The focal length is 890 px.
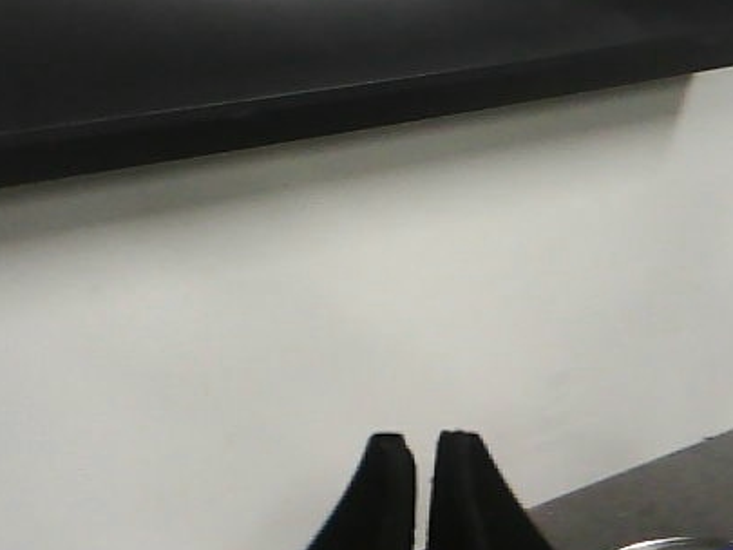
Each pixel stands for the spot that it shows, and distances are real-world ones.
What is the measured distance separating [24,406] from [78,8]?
19.2 cm

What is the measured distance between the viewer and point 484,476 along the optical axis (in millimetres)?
98

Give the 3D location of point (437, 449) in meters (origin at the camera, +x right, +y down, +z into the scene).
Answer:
(0.008, 0.020, 0.105)

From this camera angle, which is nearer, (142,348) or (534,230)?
(142,348)

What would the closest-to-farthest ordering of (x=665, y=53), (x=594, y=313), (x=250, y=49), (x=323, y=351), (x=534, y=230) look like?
1. (x=250, y=49)
2. (x=665, y=53)
3. (x=323, y=351)
4. (x=534, y=230)
5. (x=594, y=313)

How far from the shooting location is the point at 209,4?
0.35m

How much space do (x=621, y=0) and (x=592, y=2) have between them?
0.054 feet

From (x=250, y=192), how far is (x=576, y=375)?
0.27 meters

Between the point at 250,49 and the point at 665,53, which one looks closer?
the point at 250,49

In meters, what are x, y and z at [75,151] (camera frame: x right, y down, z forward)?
(-0.104, -0.045, 0.329)

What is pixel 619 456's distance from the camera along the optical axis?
0.64 m

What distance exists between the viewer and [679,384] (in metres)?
0.64

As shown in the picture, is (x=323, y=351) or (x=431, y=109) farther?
(x=323, y=351)

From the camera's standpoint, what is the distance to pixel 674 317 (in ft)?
1.99

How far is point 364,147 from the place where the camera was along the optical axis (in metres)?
0.46

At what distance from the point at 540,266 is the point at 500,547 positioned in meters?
0.46

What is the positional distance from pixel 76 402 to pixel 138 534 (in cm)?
9.0

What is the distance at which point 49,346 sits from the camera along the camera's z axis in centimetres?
42.4

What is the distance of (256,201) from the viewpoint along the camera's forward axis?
440mm

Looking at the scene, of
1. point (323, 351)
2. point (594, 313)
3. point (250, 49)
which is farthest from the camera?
point (594, 313)

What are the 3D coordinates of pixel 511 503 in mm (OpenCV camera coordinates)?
(15, 24, 93)

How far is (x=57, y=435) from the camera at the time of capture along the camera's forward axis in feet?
1.45

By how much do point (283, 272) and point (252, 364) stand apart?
53 millimetres
